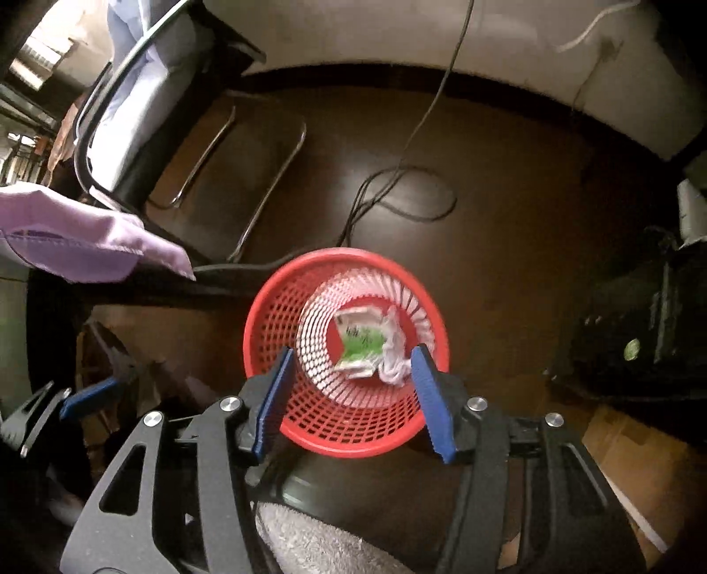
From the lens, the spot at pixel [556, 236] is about 56.3 cm away.
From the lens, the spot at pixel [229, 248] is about 80.8 cm away.
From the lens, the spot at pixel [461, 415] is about 7.2 cm away.
